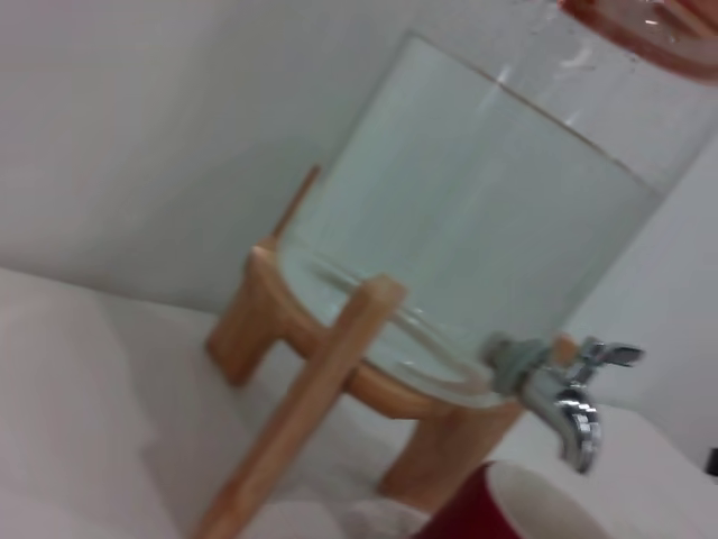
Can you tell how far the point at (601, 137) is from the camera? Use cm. 27.1 cm
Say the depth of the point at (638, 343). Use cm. 79.9 cm
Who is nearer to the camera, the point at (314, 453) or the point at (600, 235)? the point at (600, 235)
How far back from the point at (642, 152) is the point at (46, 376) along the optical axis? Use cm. 6.2 cm
